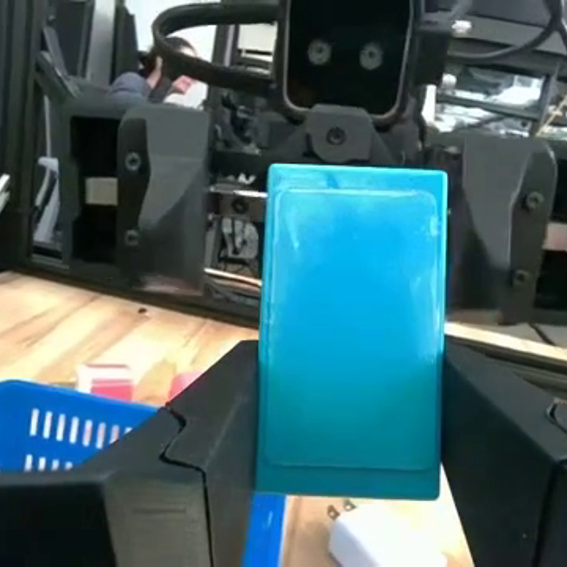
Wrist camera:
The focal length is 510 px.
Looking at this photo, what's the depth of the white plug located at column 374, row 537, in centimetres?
25.2 cm.

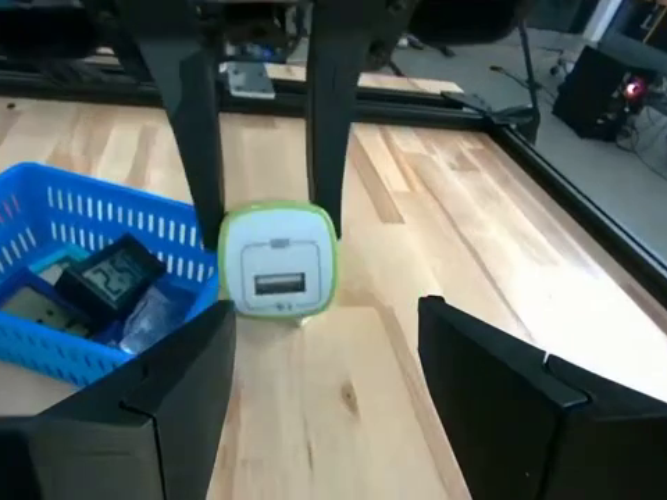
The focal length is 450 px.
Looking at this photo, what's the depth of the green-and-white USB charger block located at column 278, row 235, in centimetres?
10.9 cm.

